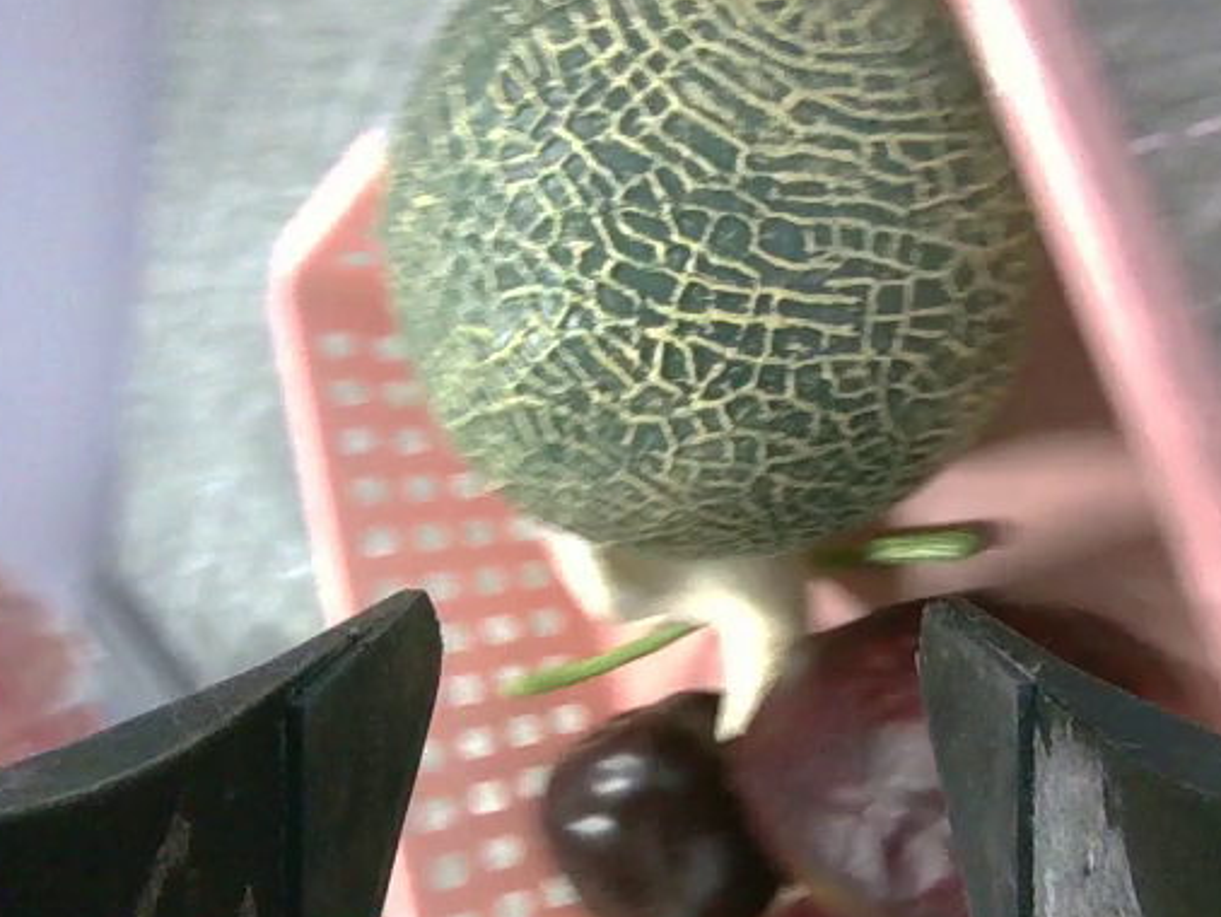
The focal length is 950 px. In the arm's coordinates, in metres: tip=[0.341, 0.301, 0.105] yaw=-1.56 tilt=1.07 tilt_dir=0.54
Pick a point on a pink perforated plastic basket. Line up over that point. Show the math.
Pink perforated plastic basket: at (1118, 479)
Spot straight below the gripper: (965, 564)
Offset right in the image ≈ 0.032 m
Offset up in the image ≈ 0.020 m
Image right, in the arm's axes = (cos(yaw), sin(yaw)) = (cos(-1.56), sin(-1.56)) = (0.011, -1.000)
Image up, in the arm's axes = (-sin(yaw), cos(yaw)) = (1.000, 0.011)
Move = offset right * image right + offset up * image up = 0.032 * (0.011, -1.000) + 0.020 * (1.000, 0.011) = (0.020, -0.032) m
New position = tip + move = (0.341, 0.301) + (0.020, -0.032) = (0.361, 0.269) m
Distance to move = sqrt(0.020^2 + (-0.032)^2) = 0.038 m
Lined up before the move (within 0.02 m)? 0.038 >= 0.02, so no
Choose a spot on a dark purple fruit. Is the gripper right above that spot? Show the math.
Dark purple fruit: at (645, 828)
Spot straight below the gripper: (965, 564)
Offset right in the image ≈ -0.056 m
Offset up in the image ≈ -0.062 m
Image right, in the arm's axes = (cos(yaw), sin(yaw)) = (cos(-1.56), sin(-1.56)) = (0.011, -1.000)
Image up, in the arm's axes = (-sin(yaw), cos(yaw)) = (1.000, 0.011)
Move = offset right * image right + offset up * image up = -0.056 * (0.011, -1.000) + (-0.062) * (1.000, 0.011) = (-0.063, 0.055) m
New position = tip + move = (0.341, 0.301) + (-0.063, 0.055) = (0.278, 0.356) m
Distance to move = sqrt((-0.063)^2 + 0.055^2) = 0.084 m
Lined up (within 0.02 m)? 0.084 >= 0.02, so no
